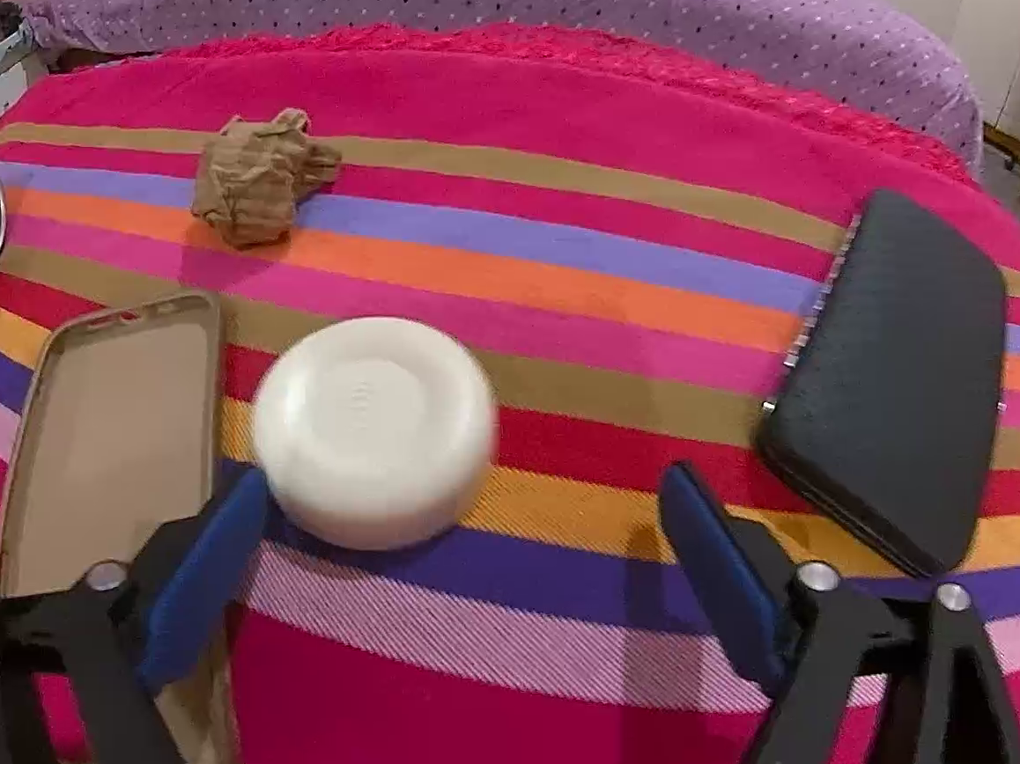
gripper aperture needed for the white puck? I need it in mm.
56
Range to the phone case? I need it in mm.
133
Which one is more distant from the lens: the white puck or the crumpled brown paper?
crumpled brown paper
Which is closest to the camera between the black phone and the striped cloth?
striped cloth
